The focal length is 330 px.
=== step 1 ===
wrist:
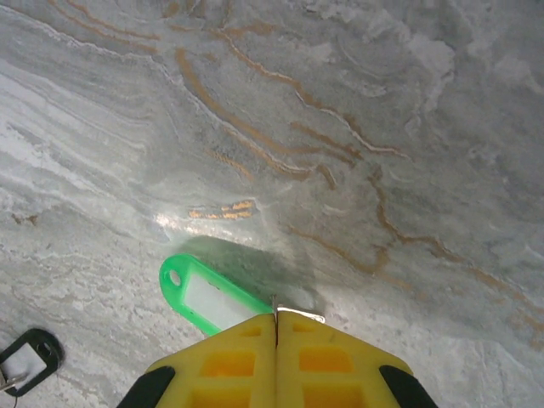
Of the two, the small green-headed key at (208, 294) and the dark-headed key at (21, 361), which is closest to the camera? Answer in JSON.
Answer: {"value": "small green-headed key"}
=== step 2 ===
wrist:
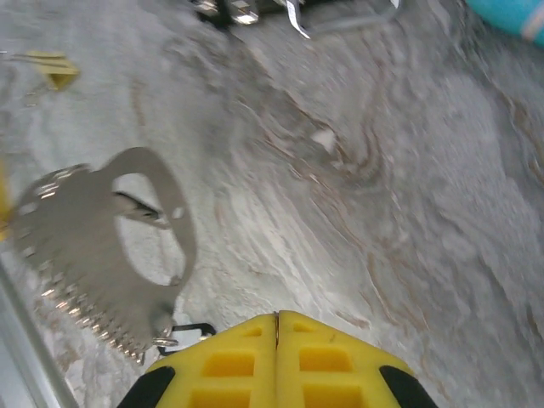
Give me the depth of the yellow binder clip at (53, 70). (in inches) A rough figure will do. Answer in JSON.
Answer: {"value_in": 15}
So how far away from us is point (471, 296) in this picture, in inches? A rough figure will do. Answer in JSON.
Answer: {"value_in": 9}
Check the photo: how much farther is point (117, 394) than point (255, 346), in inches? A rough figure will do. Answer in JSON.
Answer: {"value_in": 7}
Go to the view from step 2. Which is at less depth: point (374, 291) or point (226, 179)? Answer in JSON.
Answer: {"value": "point (374, 291)"}
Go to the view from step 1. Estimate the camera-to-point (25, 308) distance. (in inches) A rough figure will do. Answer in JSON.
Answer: {"value_in": 6}
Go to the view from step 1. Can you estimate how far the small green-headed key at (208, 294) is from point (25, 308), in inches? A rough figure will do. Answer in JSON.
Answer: {"value_in": 4}
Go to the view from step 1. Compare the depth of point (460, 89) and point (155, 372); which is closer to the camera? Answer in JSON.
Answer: {"value": "point (155, 372)"}
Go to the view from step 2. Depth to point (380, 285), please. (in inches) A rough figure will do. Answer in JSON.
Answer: {"value_in": 9}
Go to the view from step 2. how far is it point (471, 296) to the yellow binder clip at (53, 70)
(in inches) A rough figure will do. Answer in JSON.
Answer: {"value_in": 18}
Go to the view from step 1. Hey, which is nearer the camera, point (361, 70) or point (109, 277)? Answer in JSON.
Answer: {"value": "point (361, 70)"}
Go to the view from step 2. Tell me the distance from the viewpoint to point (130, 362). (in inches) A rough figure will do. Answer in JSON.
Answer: {"value_in": 10}
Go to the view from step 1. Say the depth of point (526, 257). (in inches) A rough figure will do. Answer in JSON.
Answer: {"value_in": 4}
